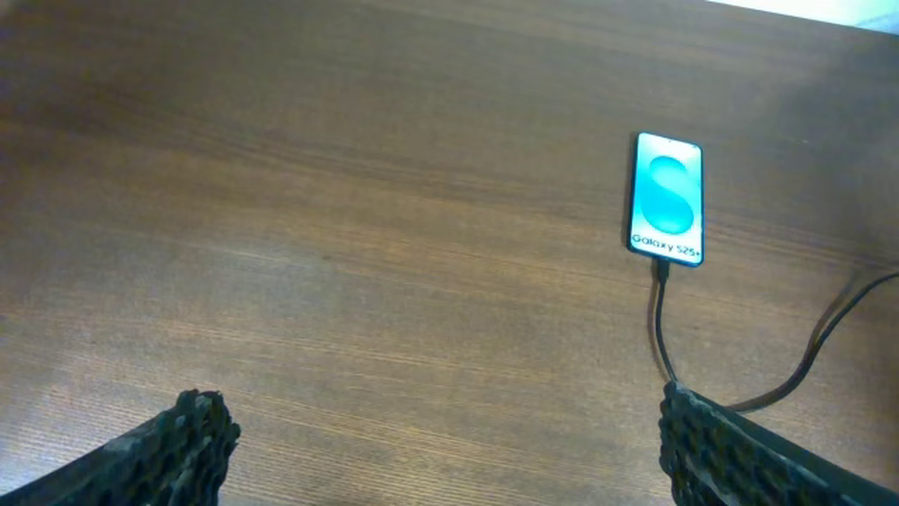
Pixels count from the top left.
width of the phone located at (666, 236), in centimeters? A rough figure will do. 8
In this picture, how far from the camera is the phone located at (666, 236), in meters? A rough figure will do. 0.46
